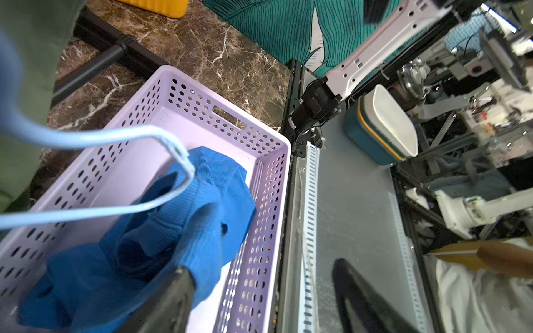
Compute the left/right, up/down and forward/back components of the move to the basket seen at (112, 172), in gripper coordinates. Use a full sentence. The fingertips will meet the basket seen at (112, 172) after a gripper-frame move of 21.3 cm to the left, 4.5 cm down and 16.8 cm forward.
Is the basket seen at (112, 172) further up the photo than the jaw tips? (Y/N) Y.
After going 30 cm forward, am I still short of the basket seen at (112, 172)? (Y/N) N
